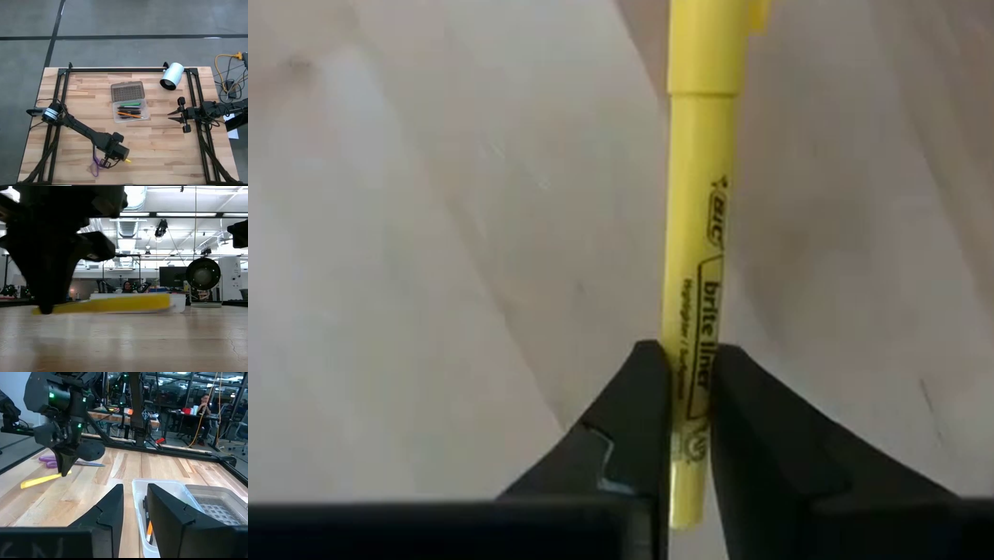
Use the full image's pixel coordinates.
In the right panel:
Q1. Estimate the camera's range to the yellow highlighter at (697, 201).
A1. Approximately 9.3 cm.

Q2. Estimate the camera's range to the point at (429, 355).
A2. Approximately 13.0 cm.

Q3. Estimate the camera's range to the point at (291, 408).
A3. Approximately 13.2 cm.

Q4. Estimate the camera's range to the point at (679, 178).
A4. Approximately 9.3 cm.

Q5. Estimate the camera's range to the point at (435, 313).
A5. Approximately 12.8 cm.

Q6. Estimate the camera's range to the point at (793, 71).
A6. Approximately 12.7 cm.

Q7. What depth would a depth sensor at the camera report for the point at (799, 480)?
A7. Approximately 6.1 cm.

